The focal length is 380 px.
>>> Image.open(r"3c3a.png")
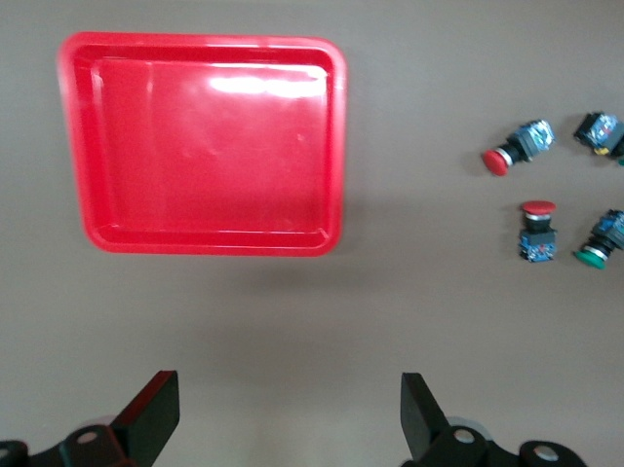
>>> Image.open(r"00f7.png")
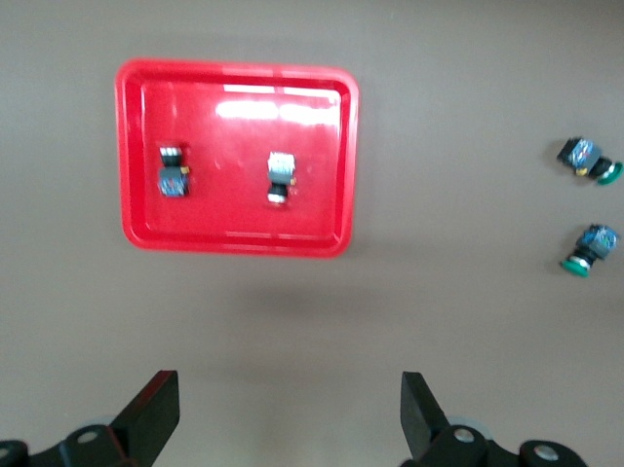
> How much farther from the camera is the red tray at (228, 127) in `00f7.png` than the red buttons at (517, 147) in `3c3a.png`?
2.9 in.
